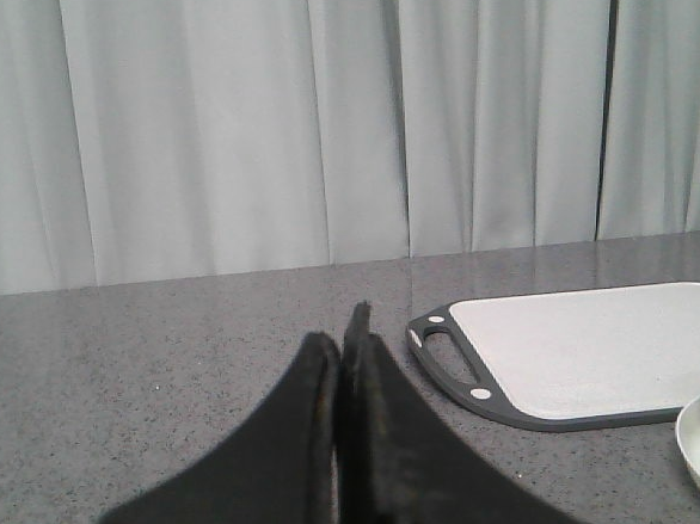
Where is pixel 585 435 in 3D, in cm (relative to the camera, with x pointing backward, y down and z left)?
(-41.3, 12.0, -16.3)

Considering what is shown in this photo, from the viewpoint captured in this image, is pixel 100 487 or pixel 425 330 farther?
pixel 425 330

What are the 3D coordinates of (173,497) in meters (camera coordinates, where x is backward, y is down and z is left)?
(-0.062, 0.025, 0.018)

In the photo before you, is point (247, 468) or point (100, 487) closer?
point (247, 468)

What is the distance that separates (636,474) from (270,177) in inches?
22.10

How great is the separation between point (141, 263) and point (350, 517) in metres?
0.77

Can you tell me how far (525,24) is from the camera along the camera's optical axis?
0.78m

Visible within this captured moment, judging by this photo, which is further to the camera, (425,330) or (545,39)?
(545,39)

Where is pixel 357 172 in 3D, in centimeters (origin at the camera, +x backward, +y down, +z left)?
(-80.1, -12.3, -1.1)

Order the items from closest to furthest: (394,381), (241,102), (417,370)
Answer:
(394,381) → (417,370) → (241,102)

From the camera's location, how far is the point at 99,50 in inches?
27.96

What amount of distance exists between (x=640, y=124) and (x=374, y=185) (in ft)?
1.28

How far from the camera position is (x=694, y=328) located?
54.7 centimetres

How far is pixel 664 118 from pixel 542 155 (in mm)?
181

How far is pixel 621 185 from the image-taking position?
0.86m

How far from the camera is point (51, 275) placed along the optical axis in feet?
2.58

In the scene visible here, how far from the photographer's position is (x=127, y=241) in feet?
2.58

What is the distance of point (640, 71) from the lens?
80.8 centimetres

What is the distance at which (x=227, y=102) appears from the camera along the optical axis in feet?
2.46

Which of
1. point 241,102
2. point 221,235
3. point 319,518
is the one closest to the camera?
point 319,518

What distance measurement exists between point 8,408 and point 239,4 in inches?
20.24

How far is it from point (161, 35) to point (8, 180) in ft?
0.88

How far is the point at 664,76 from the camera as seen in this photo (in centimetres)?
82.0
